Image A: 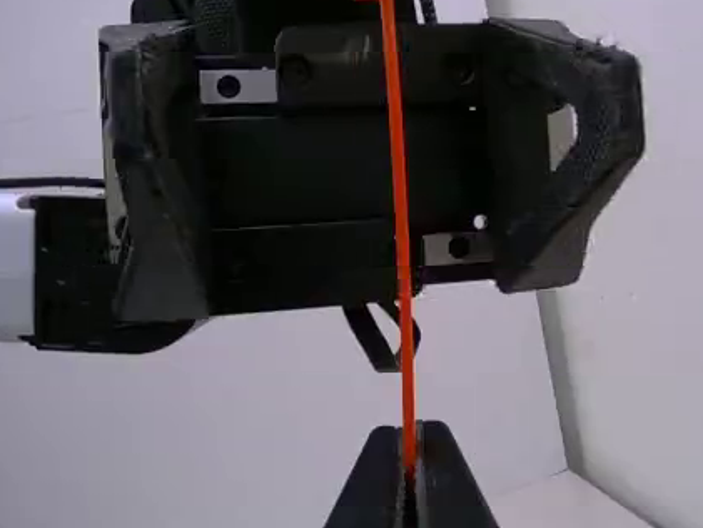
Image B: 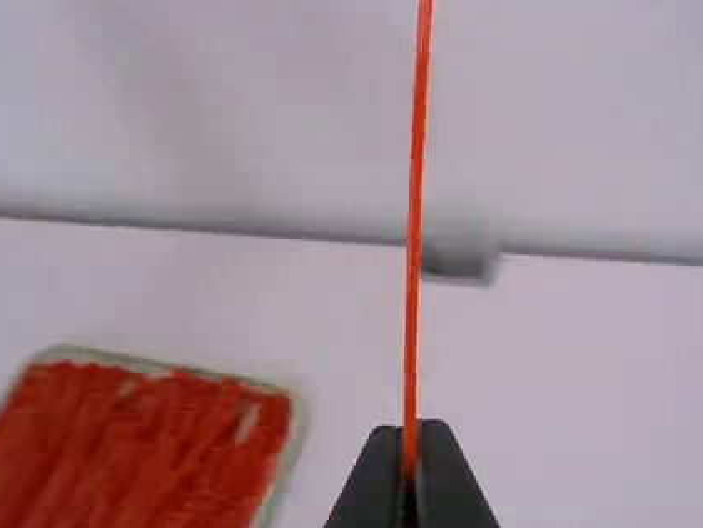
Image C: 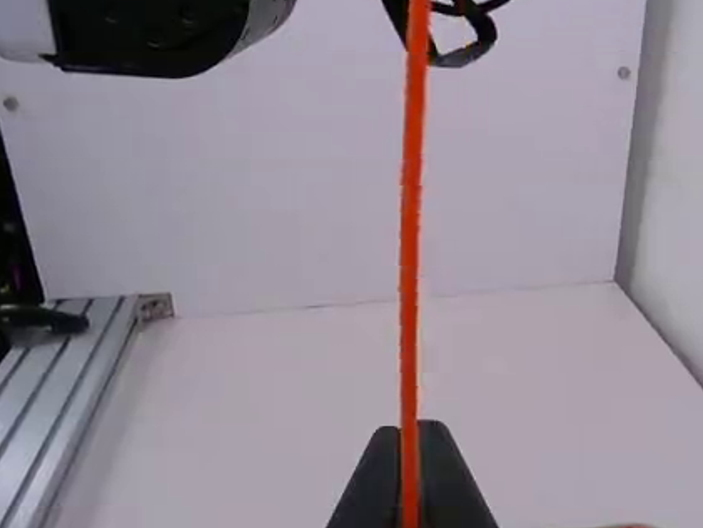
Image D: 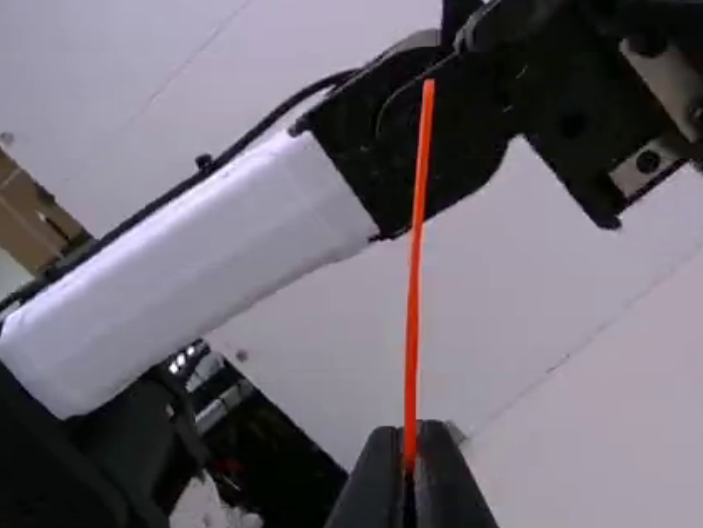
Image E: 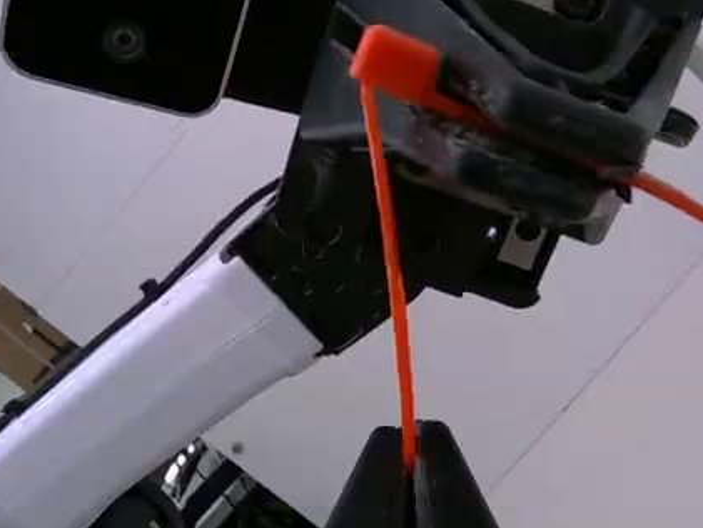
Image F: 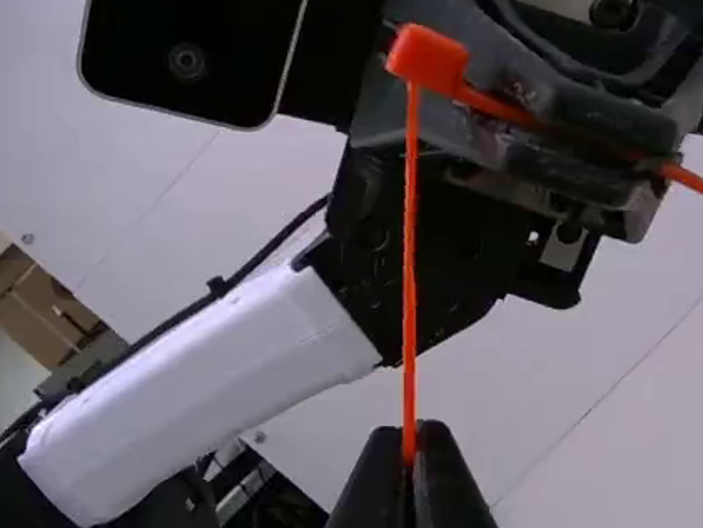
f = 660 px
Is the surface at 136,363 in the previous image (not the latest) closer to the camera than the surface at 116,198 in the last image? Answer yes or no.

Yes

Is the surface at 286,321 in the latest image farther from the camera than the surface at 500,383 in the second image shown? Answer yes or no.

No

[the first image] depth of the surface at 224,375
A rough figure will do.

Around 842 millimeters

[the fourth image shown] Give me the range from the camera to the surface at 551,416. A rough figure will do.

Around 798 millimeters

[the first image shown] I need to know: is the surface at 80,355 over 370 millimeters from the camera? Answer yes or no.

Yes

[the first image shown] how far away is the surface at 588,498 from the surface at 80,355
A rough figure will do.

Around 665 millimeters

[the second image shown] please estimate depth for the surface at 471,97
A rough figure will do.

Around 404 millimeters

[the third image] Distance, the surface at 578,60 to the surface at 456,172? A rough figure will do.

Around 204 millimeters

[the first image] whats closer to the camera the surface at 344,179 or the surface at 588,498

The surface at 344,179

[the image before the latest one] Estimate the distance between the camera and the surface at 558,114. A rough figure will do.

Around 57 millimeters

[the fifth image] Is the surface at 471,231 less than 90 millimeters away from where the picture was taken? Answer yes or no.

No

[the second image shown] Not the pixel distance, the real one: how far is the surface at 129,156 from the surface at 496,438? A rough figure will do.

Around 392 millimeters

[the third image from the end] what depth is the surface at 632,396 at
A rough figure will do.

Around 709 millimeters

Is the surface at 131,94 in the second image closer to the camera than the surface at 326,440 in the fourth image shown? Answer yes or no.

Yes

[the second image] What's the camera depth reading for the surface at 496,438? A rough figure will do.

Around 407 millimeters

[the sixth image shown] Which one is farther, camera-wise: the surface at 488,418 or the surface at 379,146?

The surface at 488,418

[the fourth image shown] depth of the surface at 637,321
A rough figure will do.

Around 803 millimeters

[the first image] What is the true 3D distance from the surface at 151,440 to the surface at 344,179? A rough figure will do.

Around 741 millimeters

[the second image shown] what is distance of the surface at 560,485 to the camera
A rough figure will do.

Around 378 millimeters

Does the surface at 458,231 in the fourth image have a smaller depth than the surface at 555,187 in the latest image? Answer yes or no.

No

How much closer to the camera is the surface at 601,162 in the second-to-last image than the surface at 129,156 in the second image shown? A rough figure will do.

529 millimeters

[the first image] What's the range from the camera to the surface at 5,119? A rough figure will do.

Around 789 millimeters

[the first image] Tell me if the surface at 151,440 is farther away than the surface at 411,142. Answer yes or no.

Yes

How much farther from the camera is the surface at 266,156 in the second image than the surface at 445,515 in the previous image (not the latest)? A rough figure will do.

455 millimeters

